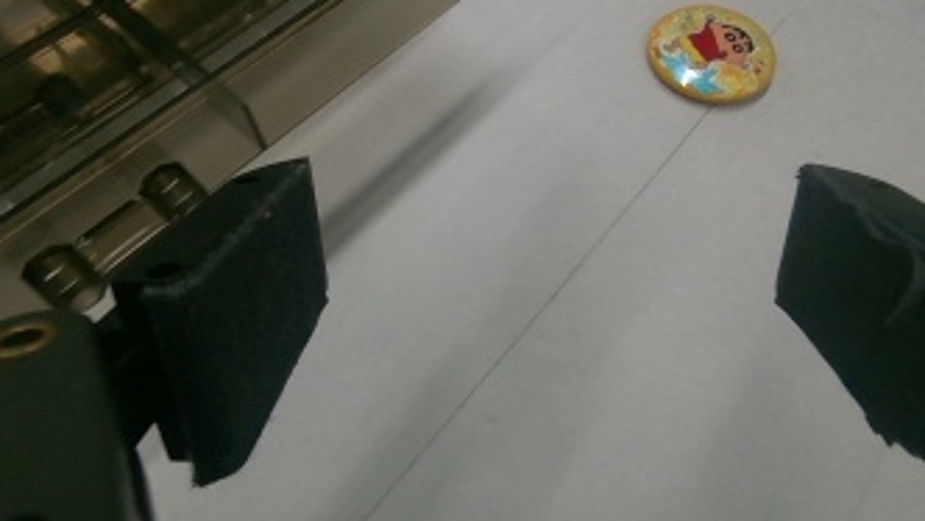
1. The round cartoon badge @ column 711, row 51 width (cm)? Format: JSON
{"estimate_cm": 4.2}
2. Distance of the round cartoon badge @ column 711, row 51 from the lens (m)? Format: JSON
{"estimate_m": 0.205}
